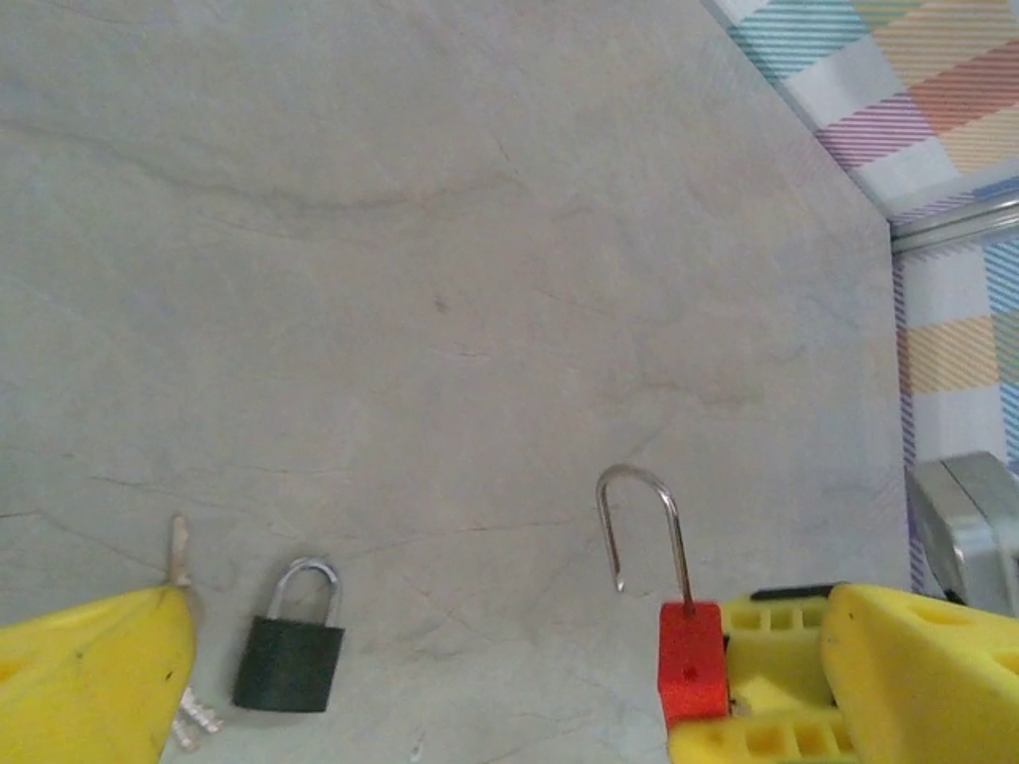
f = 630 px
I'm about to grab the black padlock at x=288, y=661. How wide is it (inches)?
1.2 inches

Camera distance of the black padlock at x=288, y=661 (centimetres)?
21.0 centimetres

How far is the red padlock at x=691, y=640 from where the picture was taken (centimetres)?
20.8 centimetres

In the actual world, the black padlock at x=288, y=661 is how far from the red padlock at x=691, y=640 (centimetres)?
13.6 centimetres

